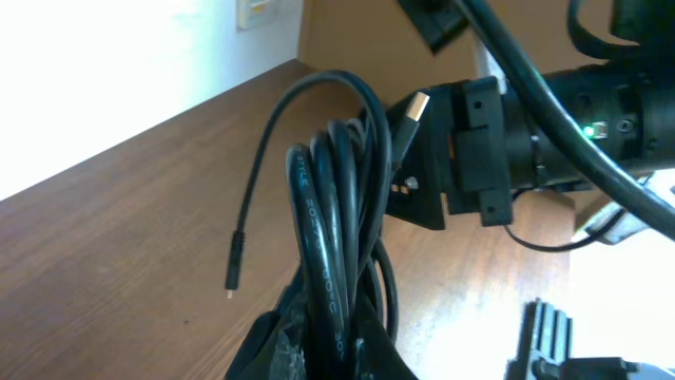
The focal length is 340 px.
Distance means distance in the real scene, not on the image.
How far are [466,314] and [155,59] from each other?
2.200ft

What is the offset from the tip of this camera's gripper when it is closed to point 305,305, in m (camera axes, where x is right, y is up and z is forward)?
(-0.007, 0.007, -0.017)

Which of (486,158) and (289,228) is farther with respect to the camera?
(289,228)

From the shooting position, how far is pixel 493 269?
0.600m

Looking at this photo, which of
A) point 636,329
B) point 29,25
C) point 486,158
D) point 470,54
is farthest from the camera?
point 470,54

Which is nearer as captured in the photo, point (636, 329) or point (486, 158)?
point (486, 158)

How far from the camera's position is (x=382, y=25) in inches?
32.01

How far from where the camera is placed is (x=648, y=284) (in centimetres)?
65.6

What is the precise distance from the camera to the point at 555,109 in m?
0.118

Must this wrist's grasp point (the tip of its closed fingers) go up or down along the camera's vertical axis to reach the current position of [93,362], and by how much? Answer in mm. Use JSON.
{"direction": "down", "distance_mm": 160}

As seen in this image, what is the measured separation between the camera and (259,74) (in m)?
0.873

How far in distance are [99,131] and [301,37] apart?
0.576 meters

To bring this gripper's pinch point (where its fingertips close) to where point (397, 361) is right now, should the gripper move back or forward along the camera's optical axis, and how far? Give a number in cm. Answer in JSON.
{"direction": "back", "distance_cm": 3.5}

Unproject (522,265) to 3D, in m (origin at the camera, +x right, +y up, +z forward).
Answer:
(0.336, -0.136, 0.620)

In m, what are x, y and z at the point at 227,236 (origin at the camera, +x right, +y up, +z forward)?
(-0.173, -0.072, 0.533)

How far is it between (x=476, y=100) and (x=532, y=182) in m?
0.051

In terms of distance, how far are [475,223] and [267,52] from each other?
0.631 metres

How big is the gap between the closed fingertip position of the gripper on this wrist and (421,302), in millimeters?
469

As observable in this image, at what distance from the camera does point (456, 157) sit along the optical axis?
0.153 m

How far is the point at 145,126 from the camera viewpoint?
25.41 inches

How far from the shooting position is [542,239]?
682mm

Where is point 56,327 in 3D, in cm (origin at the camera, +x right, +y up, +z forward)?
(-33.2, -16.1, 39.9)

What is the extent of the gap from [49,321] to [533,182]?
523 millimetres

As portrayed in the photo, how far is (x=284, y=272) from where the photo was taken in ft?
1.671

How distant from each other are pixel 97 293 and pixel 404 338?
0.411m

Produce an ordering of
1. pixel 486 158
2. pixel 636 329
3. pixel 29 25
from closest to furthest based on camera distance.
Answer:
pixel 486 158, pixel 29 25, pixel 636 329

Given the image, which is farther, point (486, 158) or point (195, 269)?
point (195, 269)
